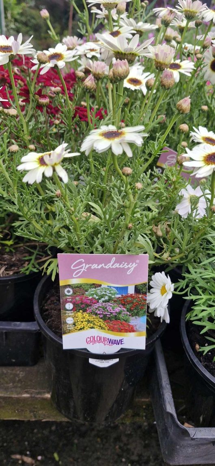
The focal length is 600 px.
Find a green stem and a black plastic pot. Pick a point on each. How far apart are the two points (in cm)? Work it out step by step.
Green stem: at (18, 104), depth ≈ 75.6 cm
Black plastic pot: at (87, 377), depth ≈ 81.0 cm
Offset in the image plane ≈ 36.9 cm
Depth offset = 81.0 − 75.6 = 5.4 cm
Distance = √(offset in the image plane² + depth offset²) = √(36.9² + 5.4²) = 37.3 cm
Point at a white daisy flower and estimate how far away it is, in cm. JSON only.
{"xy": [113, 139], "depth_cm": 61.6}
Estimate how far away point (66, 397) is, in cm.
85.6
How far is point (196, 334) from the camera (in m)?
0.827
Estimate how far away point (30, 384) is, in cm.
92.4
